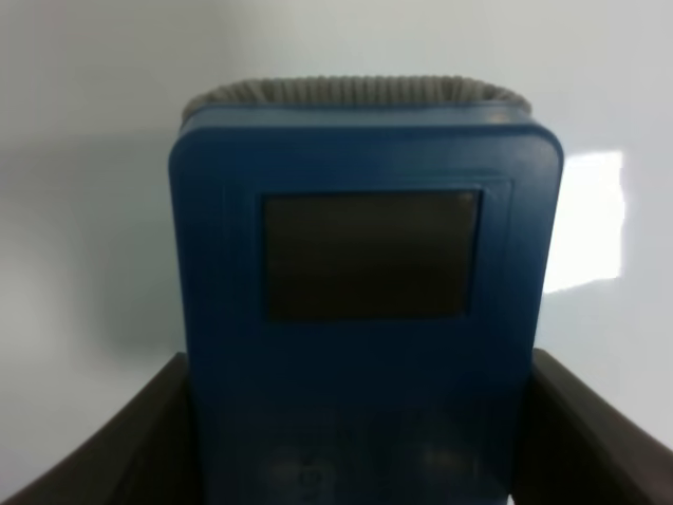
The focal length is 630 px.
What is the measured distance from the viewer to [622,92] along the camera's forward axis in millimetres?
192

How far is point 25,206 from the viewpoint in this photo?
0.185m

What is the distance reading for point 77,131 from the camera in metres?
0.181

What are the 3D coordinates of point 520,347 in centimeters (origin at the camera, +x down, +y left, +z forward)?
(1.5, -2.9, 10.2)

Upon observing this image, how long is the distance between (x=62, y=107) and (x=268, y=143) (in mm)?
116

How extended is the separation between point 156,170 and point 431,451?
119mm

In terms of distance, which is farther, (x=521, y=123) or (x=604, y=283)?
(x=604, y=283)

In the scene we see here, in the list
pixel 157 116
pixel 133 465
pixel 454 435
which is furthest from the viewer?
pixel 157 116

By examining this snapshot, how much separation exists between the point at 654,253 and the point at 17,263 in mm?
197

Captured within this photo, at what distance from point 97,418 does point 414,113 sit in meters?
0.160

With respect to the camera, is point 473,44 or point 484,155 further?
point 473,44

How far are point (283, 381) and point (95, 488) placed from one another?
1.28 inches

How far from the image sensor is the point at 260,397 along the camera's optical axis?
4.00 inches

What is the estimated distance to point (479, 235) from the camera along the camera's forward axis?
0.309 ft

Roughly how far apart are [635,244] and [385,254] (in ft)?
0.469

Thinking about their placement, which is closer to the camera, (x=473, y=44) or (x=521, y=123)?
(x=521, y=123)

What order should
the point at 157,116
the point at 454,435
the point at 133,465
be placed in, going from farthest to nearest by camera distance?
the point at 157,116 > the point at 454,435 > the point at 133,465

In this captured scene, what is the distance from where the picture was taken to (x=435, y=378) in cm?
10.2

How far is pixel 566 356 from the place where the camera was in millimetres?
215

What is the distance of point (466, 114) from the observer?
0.094m

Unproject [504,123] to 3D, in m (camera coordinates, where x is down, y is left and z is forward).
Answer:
(-0.018, -0.024, 0.090)

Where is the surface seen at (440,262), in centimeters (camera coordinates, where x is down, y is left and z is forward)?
(0.2, -1.5, 9.5)

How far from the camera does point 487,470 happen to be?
11.0cm
